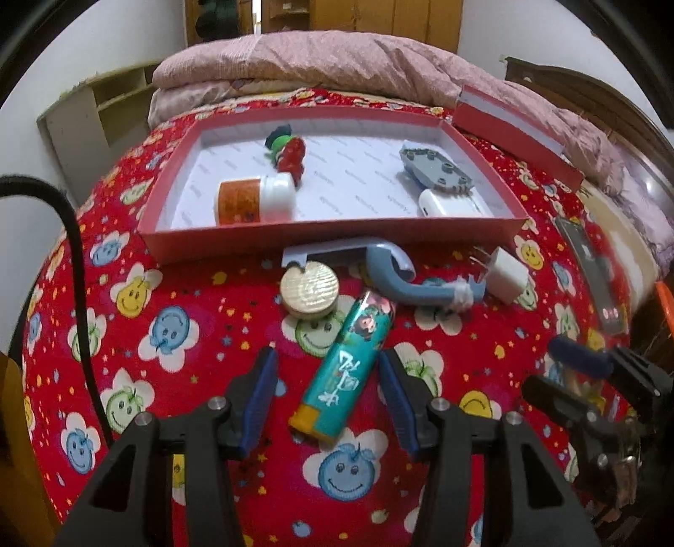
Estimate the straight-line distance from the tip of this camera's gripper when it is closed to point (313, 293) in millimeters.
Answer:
32

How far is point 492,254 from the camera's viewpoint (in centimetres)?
15.0

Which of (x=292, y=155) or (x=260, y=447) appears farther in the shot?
(x=292, y=155)

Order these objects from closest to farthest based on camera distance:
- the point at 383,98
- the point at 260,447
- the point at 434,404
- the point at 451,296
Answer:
1. the point at 434,404
2. the point at 260,447
3. the point at 451,296
4. the point at 383,98

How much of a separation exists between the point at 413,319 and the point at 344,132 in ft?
0.714

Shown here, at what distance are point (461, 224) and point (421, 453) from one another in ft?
0.449

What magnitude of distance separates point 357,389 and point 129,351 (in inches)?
5.16

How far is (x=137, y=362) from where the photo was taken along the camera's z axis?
0.115 meters

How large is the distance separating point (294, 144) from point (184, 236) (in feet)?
0.358

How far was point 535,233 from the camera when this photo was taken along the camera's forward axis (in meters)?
0.192

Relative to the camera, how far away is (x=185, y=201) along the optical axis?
0.585 ft

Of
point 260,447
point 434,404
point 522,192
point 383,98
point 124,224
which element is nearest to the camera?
point 434,404

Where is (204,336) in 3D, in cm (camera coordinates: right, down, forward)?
(-6.6, 2.6, 12.7)

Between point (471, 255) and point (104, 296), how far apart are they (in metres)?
0.265

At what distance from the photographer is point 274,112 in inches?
8.62

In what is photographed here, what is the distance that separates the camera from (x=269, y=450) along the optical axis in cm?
10.1

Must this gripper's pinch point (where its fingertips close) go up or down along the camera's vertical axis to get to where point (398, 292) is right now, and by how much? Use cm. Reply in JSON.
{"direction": "up", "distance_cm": 3.3}

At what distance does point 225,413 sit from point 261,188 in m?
0.109

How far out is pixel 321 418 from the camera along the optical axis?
0.102 meters

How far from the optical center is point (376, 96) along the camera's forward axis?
1.793 ft

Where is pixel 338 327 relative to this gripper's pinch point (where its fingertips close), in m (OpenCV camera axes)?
(0.006, -0.014, 0.004)

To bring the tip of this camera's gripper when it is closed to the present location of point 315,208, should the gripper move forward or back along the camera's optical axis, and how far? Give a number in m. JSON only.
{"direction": "forward", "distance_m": 0.047}

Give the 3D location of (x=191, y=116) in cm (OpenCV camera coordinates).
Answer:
(-26.6, -34.0, 37.6)

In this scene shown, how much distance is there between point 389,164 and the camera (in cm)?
21.7

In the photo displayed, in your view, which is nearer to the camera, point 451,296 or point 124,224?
point 451,296

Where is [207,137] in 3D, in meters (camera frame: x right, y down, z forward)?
(-0.126, -0.160, 0.220)
